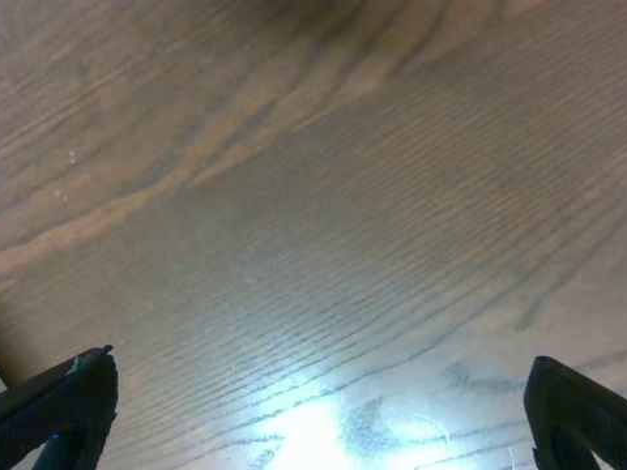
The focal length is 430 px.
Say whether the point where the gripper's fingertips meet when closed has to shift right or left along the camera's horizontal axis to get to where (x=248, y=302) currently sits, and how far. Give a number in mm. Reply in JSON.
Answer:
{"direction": "left", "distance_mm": 43}

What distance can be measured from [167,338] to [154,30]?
202 millimetres

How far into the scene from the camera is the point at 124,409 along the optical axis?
11.61 inches

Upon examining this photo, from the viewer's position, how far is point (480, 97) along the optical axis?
10.16 inches

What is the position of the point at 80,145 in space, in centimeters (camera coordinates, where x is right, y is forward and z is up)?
(-15.4, 27.9, 5.9)

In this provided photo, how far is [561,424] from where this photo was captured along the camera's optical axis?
8.2 centimetres

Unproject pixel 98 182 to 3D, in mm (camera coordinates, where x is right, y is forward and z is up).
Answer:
(-143, 281, 35)

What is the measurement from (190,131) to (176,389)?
0.175 m

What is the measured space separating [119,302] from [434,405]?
0.727 feet

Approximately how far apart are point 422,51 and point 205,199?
0.165 meters

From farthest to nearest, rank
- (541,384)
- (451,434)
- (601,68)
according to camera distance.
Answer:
1. (451,434)
2. (601,68)
3. (541,384)

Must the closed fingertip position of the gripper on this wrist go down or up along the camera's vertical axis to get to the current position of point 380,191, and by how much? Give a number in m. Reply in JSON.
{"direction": "up", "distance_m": 0.062}

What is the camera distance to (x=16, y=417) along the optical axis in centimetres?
6.7

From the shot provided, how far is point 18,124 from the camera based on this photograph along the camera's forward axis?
11.05 inches

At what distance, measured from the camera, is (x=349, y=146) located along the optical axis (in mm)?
267

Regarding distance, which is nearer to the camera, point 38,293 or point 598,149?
point 598,149

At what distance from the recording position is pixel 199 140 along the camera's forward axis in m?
0.273

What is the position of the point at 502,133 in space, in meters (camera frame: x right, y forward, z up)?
(0.116, 0.259, 0.063)

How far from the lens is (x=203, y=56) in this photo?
10.54 inches

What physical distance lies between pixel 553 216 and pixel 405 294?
10.4cm

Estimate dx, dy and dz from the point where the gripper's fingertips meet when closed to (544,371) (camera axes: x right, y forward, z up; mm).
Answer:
(48, -6, 6)

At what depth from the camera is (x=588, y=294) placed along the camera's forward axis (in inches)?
10.41

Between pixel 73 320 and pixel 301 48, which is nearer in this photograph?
pixel 301 48

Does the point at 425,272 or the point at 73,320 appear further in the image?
the point at 73,320

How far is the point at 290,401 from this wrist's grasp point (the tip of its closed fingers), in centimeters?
20.6

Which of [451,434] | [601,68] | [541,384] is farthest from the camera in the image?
[451,434]

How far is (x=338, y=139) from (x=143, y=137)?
0.127 m
